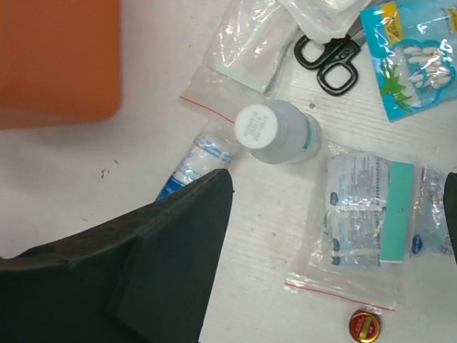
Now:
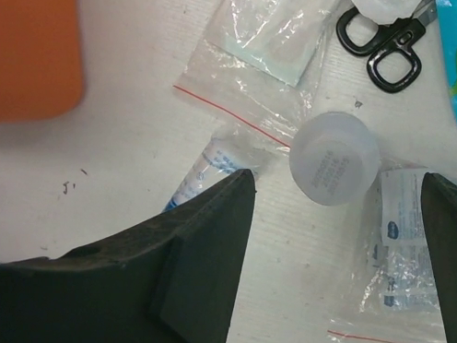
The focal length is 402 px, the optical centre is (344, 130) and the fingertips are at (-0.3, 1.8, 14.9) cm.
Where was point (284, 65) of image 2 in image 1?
[255, 77]
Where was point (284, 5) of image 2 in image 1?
[256, 36]
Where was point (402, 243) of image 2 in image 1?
[341, 209]
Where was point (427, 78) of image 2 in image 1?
[364, 84]
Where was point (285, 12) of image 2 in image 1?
[257, 41]
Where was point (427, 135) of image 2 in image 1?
[365, 127]
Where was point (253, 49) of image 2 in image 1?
[234, 67]
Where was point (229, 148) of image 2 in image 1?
[214, 137]
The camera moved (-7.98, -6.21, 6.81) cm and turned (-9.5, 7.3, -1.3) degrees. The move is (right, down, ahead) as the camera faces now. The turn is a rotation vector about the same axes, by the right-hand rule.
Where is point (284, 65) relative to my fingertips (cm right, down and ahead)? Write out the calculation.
Match in image 1: (255, 77)
Lens distortion: small
With the camera's turn undone = (255, 77) rotated by (9.5, -7.3, 1.3) degrees = (197, 1)
Parallax in x = 197 − 284 = -87 px
Pixels from centre = 197 − 344 = -147 px
Depth = (focal length × move right − pixels from centre × move ahead) / parallax = (402 × (-7.98) − (-147) × 6.81) / (-87) = (-3207.96 − (-1001.07)) / (-87) = -2206.89 / (-87) = 25.4 cm
Right of the camera = (x − centre x) × depth / focal length = (284 − 344) × 25.4 / 402 = -3.8 cm
Down from the camera = (y − centre y) × depth / focal length = (65 − 130) × 25.4 / 402 = -4.1 cm
From the fingertips = (right, down, depth) − fingertips = (-3.8, -4.1, 25.4) − (-0.3, 1.8, 14.9) = (-3.5, -5.9, 10.5) cm
Between the fingers? no
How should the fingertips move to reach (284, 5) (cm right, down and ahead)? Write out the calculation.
Match in image 1: (256, 36)
Lens distortion: small
With the camera's turn undone = (256, 36) rotated by (9.5, -7.3, 1.3) degrees = (197, -46)
Parallax in x = 197 − 284 = -87 px
Pixels from centre = 197 − 344 = -147 px
Depth = (focal length × move right − pixels from centre × move ahead) / parallax = (402 × (-7.98) − (-147) × 6.81) / (-87) = (-3207.96 − (-1001.07)) / (-87) = -2206.89 / (-87) = 25.4 cm
Right of the camera = (x − centre x) × depth / focal length = (284 − 344) × 25.4 / 402 = -3.8 cm
Down from the camera = (y − centre y) × depth / focal length = (5 − 130) × 25.4 / 402 = -7.9 cm
From the fingertips = (right, down, depth) − fingertips = (-3.8, -7.9, 25.4) − (-0.3, 1.8, 14.9) = (-3.5, -9.7, 10.5) cm
Between the fingers? no
